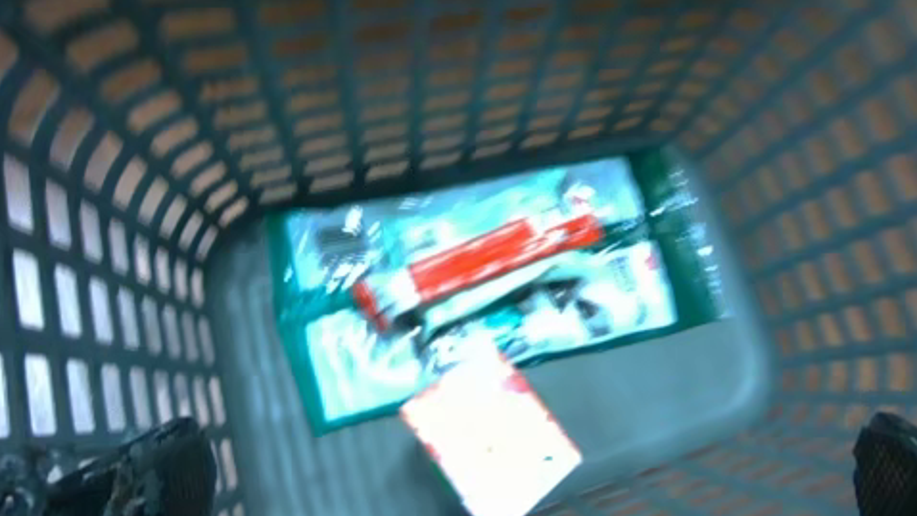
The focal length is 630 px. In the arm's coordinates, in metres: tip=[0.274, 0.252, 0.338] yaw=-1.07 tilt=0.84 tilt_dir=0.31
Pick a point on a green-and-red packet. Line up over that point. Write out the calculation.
Green-and-red packet: at (501, 290)
Where the gripper would land: (437, 460)
Gap right in the image ≈ 0.039 m
Gap up in the image ≈ 0.104 m
Image right, in the arm's axes = (cos(yaw), sin(yaw)) = (cos(-1.07), sin(-1.07)) = (0.480, -0.877)
Image up, in the arm's axes = (-sin(yaw), cos(yaw)) = (0.877, 0.480)
Move = gap right · image right + gap up · image up = 0.039 · (0.480, -0.877) + 0.104 · (0.877, 0.480) = (0.110, 0.016) m
New position = tip + move = (0.274, 0.252) + (0.110, 0.016) = (0.384, 0.268) m
Distance to move = √(0.110² + 0.016²) = 0.111 m
Lined up already (within 0.02 m)? 0.111 ≥ 0.02, so no
